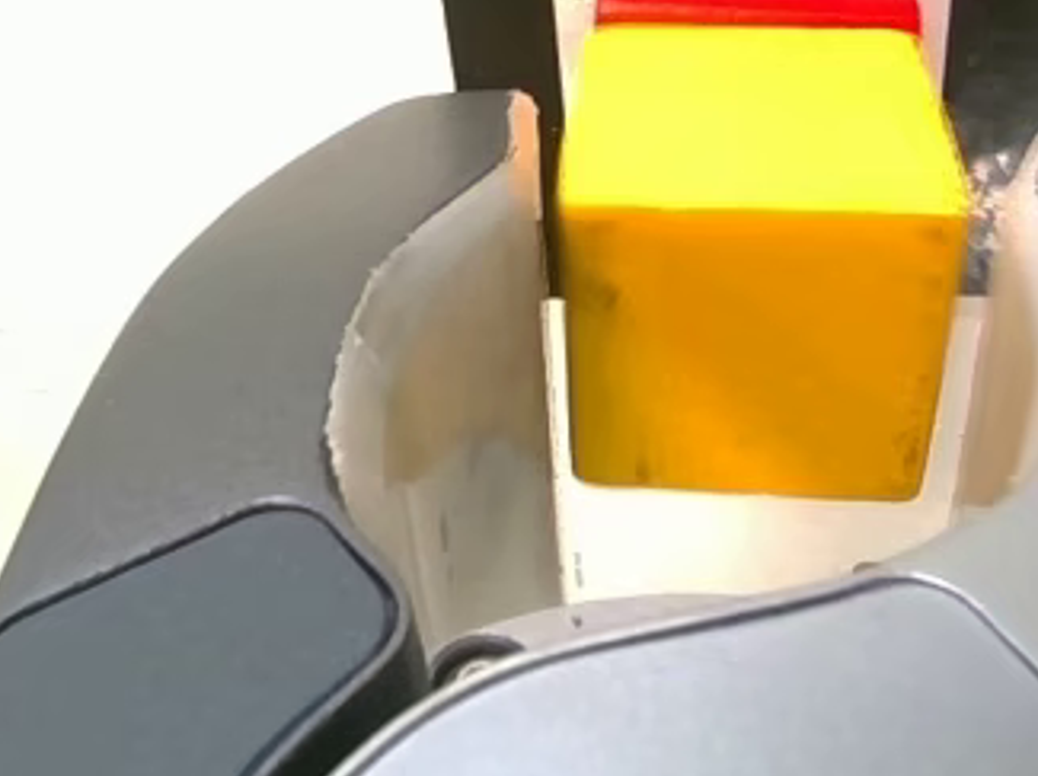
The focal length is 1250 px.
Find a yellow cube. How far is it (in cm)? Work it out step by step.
Location: (764, 186)
Endpoints: (564, 256), (960, 267)
Span in pixels = √((960 - 564)² + (267 - 256)²) = 396 px
Real span ≈ 3.7 cm
Depth = focal length · real span / span in pixels = 1250 · 3.7 / 396 = 11.7 cm
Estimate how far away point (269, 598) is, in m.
0.069
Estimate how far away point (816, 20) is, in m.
0.150
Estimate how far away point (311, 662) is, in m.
0.065
